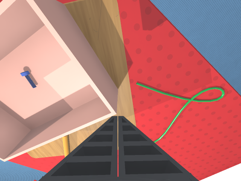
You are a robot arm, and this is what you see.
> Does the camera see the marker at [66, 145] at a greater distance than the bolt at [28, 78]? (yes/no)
yes
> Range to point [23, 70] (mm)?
The depth is 179 millimetres.
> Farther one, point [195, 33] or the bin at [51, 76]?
Point [195, 33] is further.
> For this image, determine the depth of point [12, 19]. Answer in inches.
Roughly 4.0 inches.
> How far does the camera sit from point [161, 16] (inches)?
Roughly 5.7 inches.
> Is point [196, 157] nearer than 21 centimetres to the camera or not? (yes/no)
no
